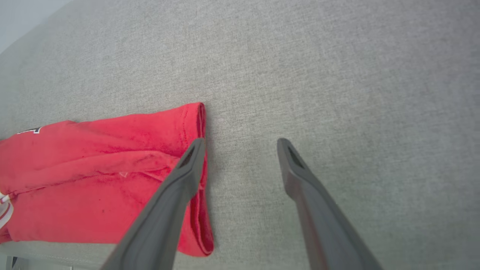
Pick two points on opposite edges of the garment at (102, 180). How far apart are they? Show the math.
True span ≈ 12.5 cm
Edges: (94, 120), (111, 242)
Span in pixels = sqrt((111 - 94)^2 + (242 - 120)^2) = 123 px
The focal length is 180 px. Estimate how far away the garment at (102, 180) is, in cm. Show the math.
Depth = focal length * true span / span in pixels = 180 * 12.5 / 123 = 18.3 cm
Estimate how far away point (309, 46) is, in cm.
15.4
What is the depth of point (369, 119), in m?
0.132
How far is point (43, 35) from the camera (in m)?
0.349
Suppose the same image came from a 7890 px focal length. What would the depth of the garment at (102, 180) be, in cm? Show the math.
Depth = focal length * true span / span in pixels = 7890 * 12.5 / 123 = 801.8 cm
